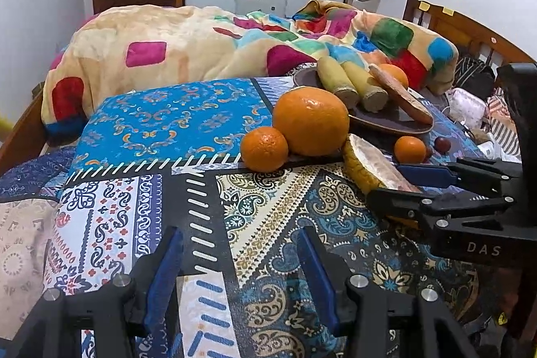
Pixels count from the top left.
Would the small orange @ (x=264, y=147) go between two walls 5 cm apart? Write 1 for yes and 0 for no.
1
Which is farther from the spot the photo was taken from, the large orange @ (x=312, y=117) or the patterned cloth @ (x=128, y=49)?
The patterned cloth.
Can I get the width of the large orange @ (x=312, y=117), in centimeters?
6.3 cm.
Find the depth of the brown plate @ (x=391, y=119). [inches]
10.7 in.
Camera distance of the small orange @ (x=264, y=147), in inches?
7.2 in.
